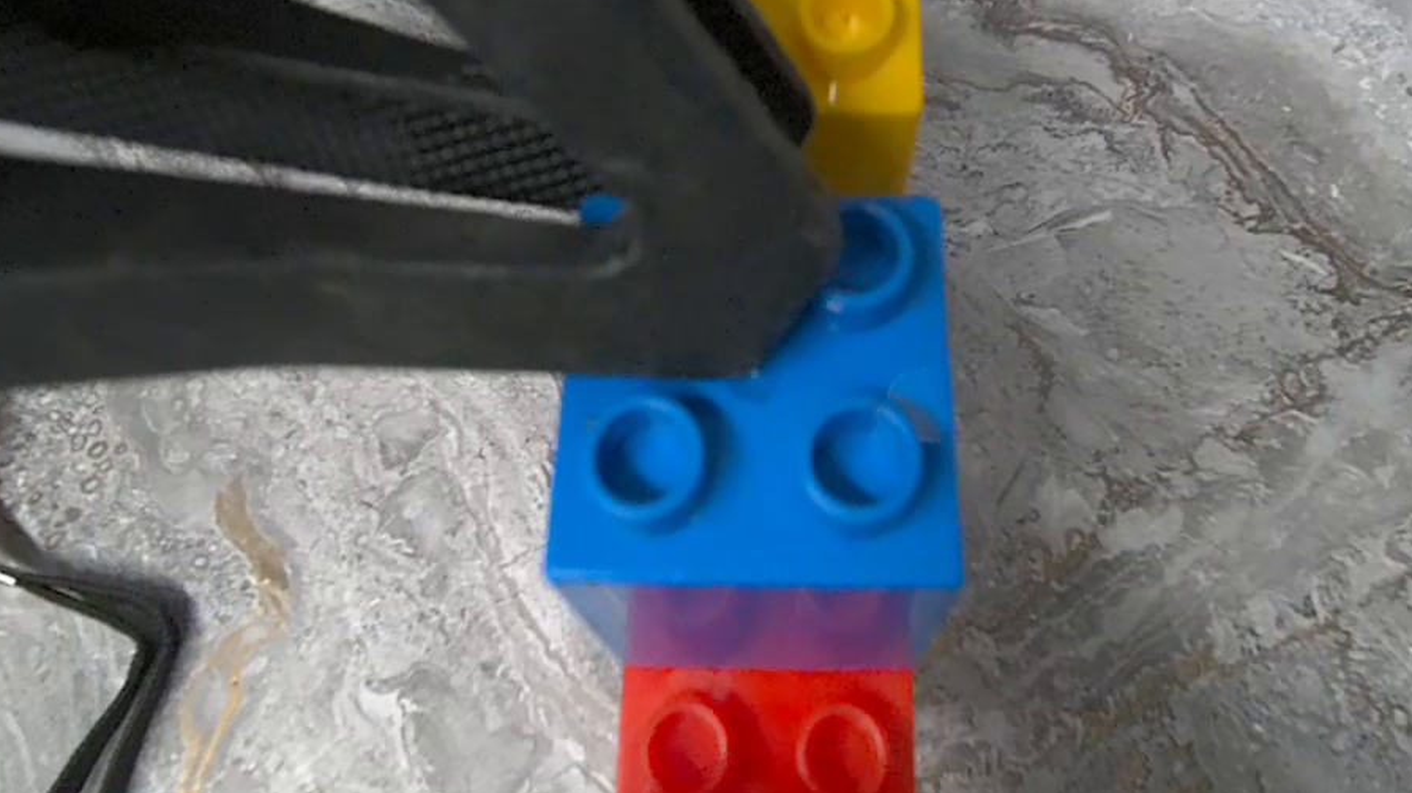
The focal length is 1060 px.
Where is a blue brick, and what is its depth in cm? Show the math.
Pixel: (767, 489)
Edge pixels: (559, 433), (955, 433)
Apparent size = 955 - 559 = 396 px
True size: about 3.0 cm
Distance from the camera = focal length * true size / apparent size = 1060 * 3.0 / 396 = 8.0 cm
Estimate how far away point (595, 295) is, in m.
0.07
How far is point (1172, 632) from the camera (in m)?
0.21
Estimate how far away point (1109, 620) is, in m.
0.21
